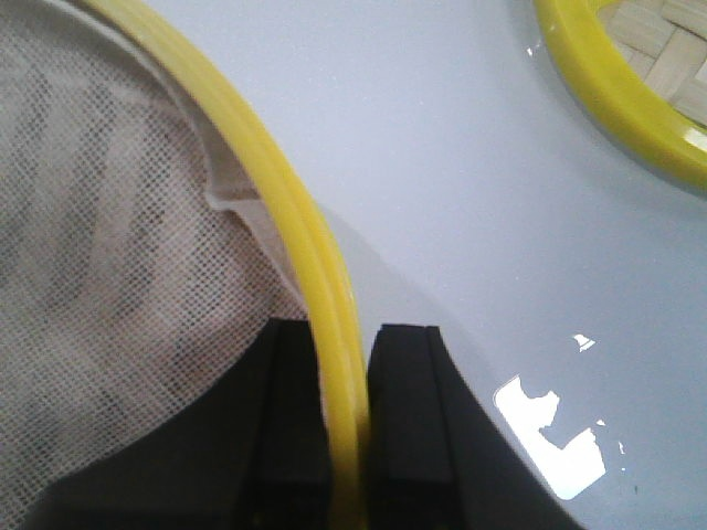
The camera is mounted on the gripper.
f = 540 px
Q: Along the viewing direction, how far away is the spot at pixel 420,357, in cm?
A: 10 centimetres
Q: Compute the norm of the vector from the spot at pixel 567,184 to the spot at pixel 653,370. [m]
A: 0.08 metres
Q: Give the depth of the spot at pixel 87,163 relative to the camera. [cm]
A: 14 centimetres
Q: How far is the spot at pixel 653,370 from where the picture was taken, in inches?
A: 9 inches
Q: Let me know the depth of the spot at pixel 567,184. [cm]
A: 23 centimetres
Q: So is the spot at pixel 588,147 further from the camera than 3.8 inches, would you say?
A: yes
